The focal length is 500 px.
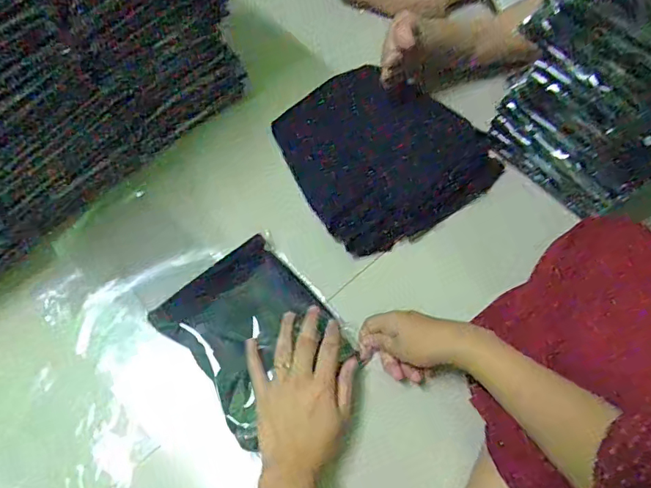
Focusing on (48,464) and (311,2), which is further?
(311,2)

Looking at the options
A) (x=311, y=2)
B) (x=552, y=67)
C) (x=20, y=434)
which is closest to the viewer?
(x=552, y=67)

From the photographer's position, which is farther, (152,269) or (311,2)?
(311,2)

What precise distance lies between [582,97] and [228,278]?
1.299ft

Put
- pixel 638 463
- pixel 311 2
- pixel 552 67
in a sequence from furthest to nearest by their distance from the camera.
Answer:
pixel 311 2
pixel 552 67
pixel 638 463

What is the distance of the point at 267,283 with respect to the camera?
541 millimetres

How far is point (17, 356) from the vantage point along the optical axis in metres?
0.56

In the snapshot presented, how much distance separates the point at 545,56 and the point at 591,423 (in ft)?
1.08

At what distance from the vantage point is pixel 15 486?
1.624 feet

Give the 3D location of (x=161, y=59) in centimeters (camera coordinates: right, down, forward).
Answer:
(-18.4, -20.7, 55.7)

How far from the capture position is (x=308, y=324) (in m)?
0.50

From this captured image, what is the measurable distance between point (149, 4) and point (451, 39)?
0.38 m

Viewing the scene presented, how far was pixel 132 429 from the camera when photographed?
20.21 inches

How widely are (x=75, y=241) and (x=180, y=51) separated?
25.0 centimetres

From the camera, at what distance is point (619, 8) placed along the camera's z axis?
38.3 centimetres

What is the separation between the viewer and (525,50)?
0.49 metres

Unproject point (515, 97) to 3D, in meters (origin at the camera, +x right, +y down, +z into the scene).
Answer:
(0.205, -0.157, 0.534)

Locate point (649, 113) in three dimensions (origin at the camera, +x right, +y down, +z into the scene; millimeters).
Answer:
(276, -111, 424)

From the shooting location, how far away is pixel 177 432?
506mm

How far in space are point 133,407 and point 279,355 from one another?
0.576ft

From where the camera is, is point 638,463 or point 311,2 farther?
point 311,2

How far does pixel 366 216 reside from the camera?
1.881 feet

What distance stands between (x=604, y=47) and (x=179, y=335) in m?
0.47
